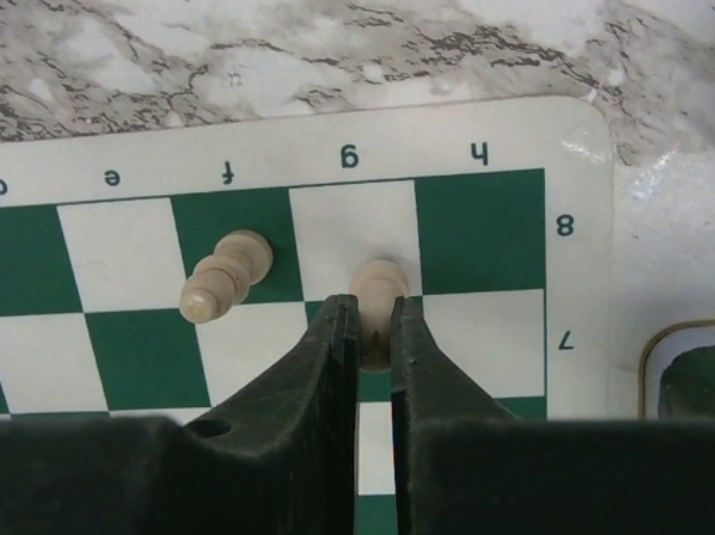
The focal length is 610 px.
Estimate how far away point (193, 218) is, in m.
0.186
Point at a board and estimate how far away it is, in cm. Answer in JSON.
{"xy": [0, 256], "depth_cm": 19.5}
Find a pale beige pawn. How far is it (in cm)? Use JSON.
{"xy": [224, 277], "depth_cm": 15.9}
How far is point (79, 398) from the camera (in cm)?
20.8
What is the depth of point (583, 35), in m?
0.164
